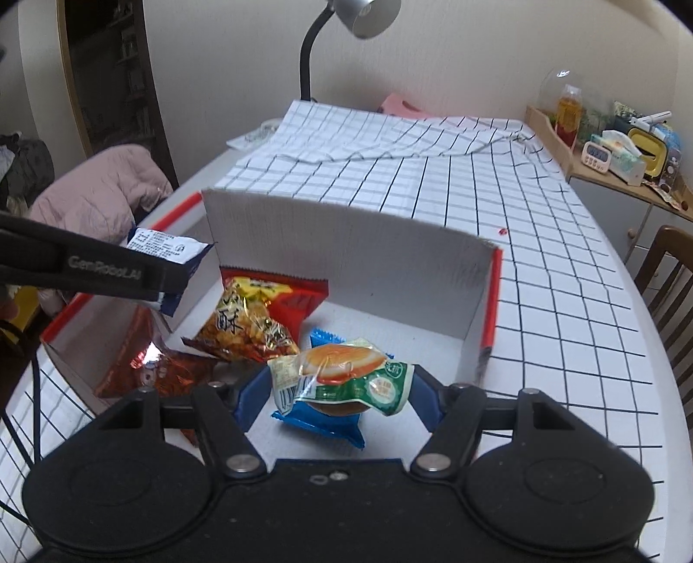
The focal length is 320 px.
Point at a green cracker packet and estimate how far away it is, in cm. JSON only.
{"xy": [328, 376], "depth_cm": 12.6}
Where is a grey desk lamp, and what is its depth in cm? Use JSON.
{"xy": [367, 18], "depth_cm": 47.7}
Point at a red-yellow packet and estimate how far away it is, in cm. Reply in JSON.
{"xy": [258, 315], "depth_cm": 23.6}
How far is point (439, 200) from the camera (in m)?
0.47
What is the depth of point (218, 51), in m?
0.76
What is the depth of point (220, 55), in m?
0.78
